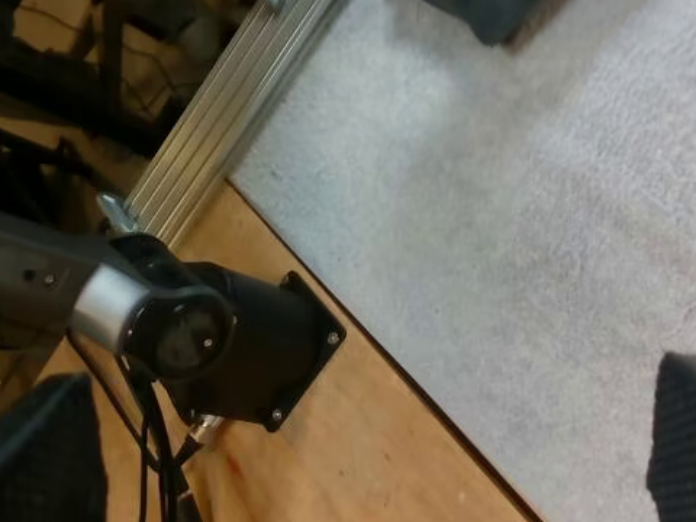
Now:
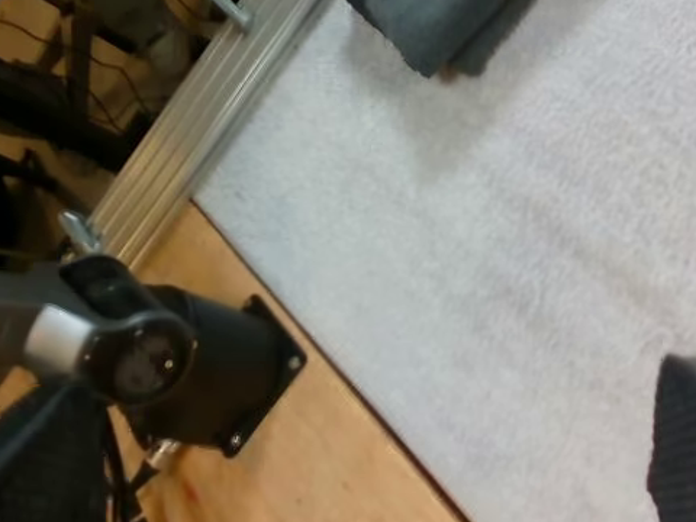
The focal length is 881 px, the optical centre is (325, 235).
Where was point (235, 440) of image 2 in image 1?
[277, 414]
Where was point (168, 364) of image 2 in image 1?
[207, 343]
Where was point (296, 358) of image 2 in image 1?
[335, 333]
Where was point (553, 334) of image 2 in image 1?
[593, 303]
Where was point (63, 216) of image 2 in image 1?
[100, 199]
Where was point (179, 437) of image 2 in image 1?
[221, 412]
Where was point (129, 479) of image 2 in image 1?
[174, 454]
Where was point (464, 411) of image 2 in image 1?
[505, 381]
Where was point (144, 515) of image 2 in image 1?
[190, 490]
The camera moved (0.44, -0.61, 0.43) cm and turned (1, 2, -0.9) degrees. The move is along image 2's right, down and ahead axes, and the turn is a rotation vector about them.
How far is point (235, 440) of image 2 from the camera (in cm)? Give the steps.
Same point in image 1: (277, 414)
Lens distortion: small
With the camera's turn undone = (277, 414) rotated by (-1, -2, 0.9) degrees = (243, 430)
Disparity in y = 430 - 440 = -10 px
Pixels from centre = 430 - 235 = 195 px
Depth = (focal length × move down - pixels from centre × move ahead) / disparity = (881 × (-0.61) - 195 × 0.43) / (-10) = (-537.41 - 83.85) / (-10) = -621.26 / (-10) = 62.1 cm
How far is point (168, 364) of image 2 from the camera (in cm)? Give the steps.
Same point in image 1: (207, 343)
Lens distortion: small
With the camera's turn undone = (207, 343) rotated by (-1, -2, 0.9) degrees = (173, 357)
Disparity in y = 357 - 364 = -7 px, too small to triangulate
Estimated depth ≈ 49.3 cm
